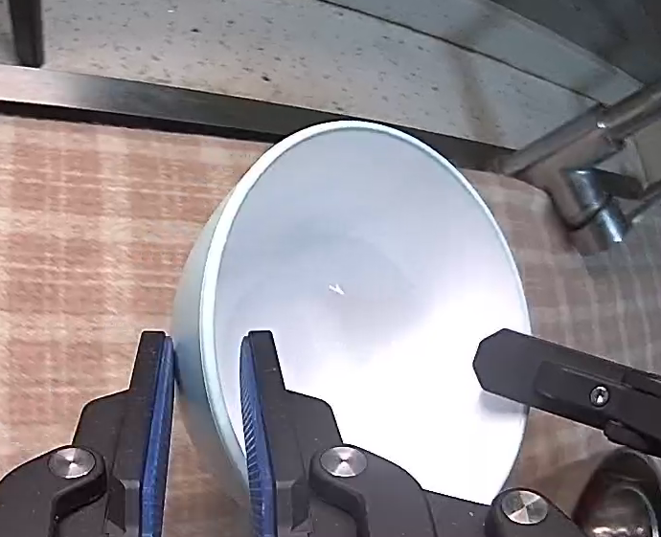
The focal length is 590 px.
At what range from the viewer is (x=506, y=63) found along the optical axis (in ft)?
1.626

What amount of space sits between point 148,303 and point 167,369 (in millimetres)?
109

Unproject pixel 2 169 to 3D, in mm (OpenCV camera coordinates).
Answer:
(-119, -35, 189)

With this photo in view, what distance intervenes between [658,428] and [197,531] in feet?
0.506

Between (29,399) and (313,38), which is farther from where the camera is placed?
(313,38)

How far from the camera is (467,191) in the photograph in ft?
0.554

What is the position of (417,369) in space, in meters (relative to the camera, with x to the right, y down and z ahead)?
(0.026, 0.030, 0.170)

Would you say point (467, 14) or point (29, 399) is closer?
point (29, 399)

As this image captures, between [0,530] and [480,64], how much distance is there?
0.489 metres

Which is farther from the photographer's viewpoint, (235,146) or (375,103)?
(375,103)

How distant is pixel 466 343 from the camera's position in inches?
6.80

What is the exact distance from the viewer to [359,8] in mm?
386

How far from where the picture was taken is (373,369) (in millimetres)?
169

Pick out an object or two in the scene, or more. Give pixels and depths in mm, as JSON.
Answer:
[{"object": "pale bowl", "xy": [363, 299], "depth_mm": 169}]

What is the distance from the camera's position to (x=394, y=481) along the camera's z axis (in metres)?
0.081

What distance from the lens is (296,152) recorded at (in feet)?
0.452

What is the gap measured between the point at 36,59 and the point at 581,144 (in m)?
0.327

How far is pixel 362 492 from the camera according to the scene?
78mm
